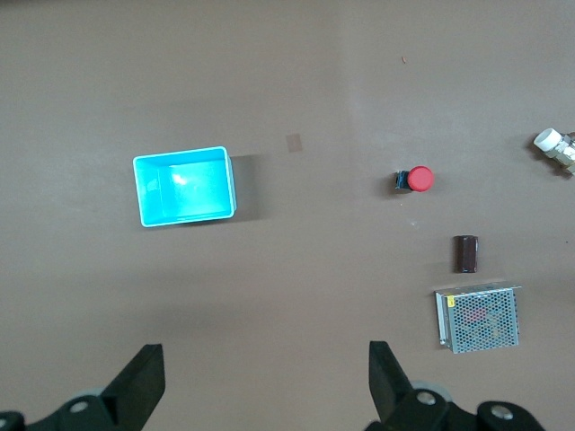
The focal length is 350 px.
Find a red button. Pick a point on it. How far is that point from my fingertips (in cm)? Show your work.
Where the fingertips would meet: pixel (268, 350), depth ~ 16.4 cm
Red button: pixel (420, 177), depth ~ 52.6 cm
Ahead = object depth - fingertip depth = 52.6 - 16.4 = 36.2 cm
Right of the fingertips ~ 20.7 cm
Down from the fingertips ~ -12.6 cm
Distance = sqrt(ahead**2 + right**2 + down**2) = sqrt(36.2**2 + 20.7**2 + (-12.6)**2) = 43.6 cm
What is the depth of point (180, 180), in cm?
60.1
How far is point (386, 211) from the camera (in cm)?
59.9
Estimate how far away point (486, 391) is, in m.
0.623
